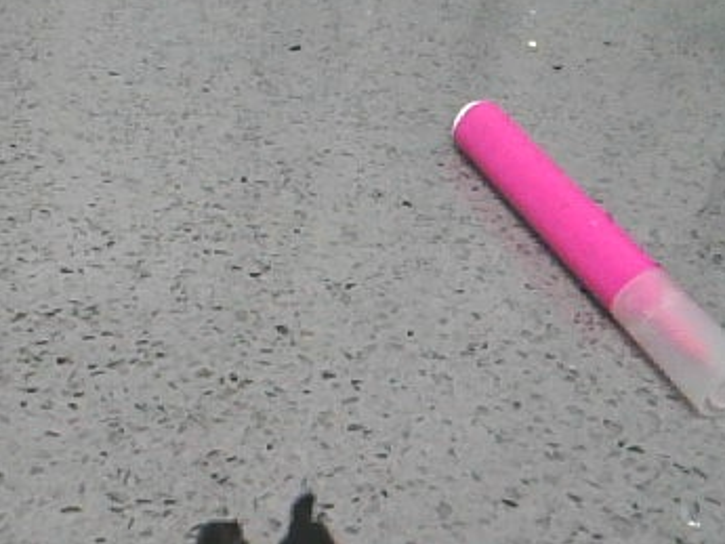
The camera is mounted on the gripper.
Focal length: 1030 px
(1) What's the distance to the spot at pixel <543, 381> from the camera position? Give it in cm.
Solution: It's 23 cm away.
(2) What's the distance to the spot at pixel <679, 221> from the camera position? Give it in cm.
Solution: It's 30 cm away.
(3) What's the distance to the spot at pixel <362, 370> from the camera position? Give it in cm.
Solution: It's 23 cm away.
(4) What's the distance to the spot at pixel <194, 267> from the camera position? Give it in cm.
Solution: It's 25 cm away.
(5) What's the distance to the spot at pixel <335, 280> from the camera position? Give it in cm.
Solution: It's 25 cm away.
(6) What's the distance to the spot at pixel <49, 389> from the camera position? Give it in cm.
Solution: It's 21 cm away.
